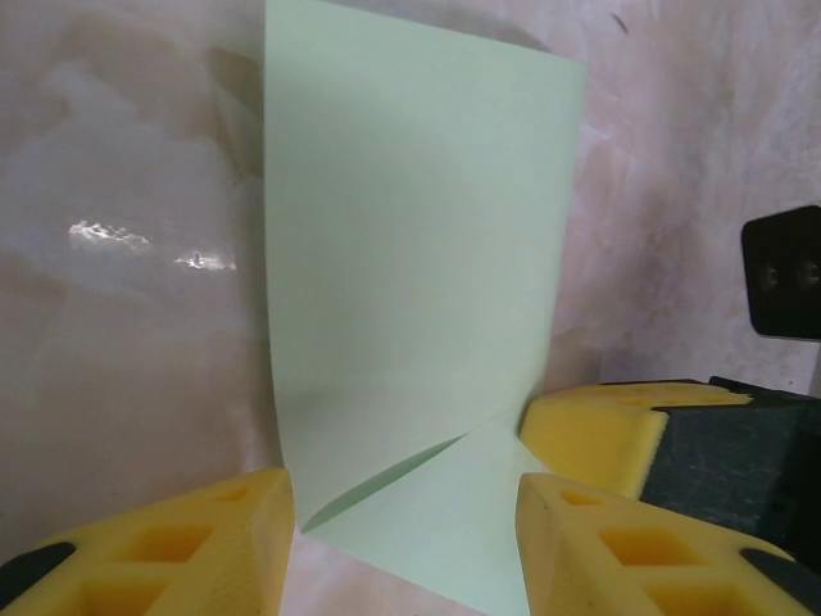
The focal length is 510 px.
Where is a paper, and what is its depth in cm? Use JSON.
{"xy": [420, 141], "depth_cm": 11.5}
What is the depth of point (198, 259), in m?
0.087
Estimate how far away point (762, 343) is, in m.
0.331
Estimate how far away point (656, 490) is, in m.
0.122
